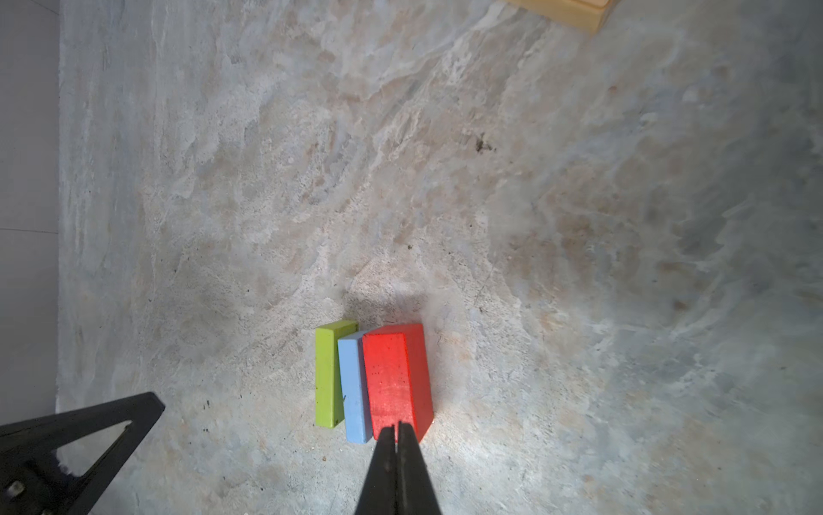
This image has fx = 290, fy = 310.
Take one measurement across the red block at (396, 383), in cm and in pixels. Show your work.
Real span ≈ 3.9 cm
Opposite edges: (367, 387), (429, 380)
Span in pixels = √((429 − 367)² + (387 − 380)²) = 62 px
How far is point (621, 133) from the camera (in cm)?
14.2
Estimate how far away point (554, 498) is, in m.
0.16
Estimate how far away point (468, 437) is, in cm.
17.8
